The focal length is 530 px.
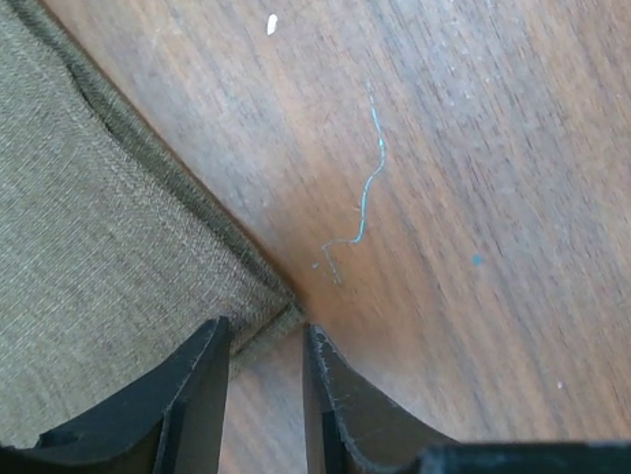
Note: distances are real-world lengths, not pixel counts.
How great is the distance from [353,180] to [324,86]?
0.094 feet

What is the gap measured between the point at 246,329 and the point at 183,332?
2.1 centimetres

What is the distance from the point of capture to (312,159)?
160 mm

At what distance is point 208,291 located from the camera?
16.7cm

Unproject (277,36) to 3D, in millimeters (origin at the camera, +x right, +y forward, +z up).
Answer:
(-11, 155, 58)

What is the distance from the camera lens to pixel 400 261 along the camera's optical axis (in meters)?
0.162

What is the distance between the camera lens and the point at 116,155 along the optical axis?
0.161 metres

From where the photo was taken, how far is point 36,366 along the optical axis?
176 millimetres

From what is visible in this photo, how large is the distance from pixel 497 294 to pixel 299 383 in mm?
68

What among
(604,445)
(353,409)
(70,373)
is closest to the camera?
(604,445)

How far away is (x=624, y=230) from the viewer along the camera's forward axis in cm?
15.5

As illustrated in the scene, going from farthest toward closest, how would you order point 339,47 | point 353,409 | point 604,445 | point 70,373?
point 70,373
point 339,47
point 353,409
point 604,445

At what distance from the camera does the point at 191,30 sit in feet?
0.513

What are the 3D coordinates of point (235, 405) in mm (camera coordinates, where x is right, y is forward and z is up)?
(-27, 174, -56)

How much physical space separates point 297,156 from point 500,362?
8.9 cm

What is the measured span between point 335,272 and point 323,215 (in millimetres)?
18

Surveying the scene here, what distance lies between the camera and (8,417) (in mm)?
180

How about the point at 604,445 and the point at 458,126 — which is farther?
the point at 458,126

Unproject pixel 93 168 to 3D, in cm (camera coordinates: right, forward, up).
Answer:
(-6.9, 16.2, 2.1)

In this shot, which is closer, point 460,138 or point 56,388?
point 460,138

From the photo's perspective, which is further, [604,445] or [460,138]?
[460,138]

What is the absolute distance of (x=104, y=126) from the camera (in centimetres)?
15.9

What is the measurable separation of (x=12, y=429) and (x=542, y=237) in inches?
7.36
